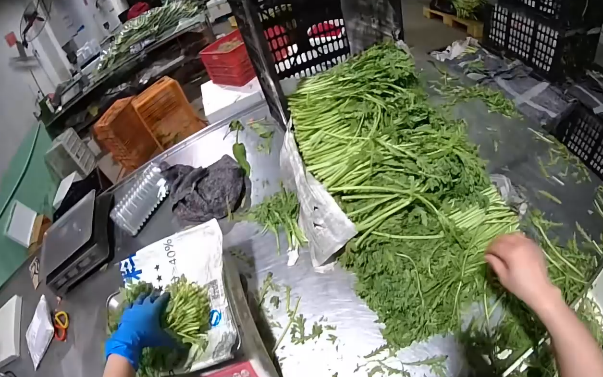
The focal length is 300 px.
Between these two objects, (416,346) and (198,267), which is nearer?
(416,346)

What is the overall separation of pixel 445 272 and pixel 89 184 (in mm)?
2681

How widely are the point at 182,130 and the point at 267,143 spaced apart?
2077 millimetres

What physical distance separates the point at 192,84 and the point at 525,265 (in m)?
3.613

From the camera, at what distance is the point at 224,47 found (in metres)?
1.998

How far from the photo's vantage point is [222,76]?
84.90 inches

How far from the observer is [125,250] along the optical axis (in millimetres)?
809

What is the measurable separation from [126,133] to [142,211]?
197.6 centimetres

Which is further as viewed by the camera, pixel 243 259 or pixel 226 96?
pixel 226 96

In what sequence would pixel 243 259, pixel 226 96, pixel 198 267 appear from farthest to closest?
pixel 226 96 > pixel 243 259 > pixel 198 267

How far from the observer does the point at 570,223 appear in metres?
0.488

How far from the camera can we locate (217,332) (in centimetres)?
45.4

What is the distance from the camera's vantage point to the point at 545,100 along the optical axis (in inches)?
35.79

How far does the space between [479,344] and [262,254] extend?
1.672 feet

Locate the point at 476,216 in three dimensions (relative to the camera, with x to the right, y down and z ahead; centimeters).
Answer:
(35.9, 5.3, 53.0)

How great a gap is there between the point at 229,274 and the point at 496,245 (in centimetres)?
49.4

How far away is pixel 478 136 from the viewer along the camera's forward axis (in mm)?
725

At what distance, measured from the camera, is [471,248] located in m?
0.494

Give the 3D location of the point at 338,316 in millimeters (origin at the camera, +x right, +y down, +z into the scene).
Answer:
(69, 248, 531)

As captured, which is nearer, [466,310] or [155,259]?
[466,310]

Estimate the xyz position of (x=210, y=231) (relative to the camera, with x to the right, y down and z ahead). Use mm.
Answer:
(-185, 85, 573)

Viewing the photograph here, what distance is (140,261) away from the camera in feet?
1.880

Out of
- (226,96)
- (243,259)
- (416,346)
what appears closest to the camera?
(416,346)
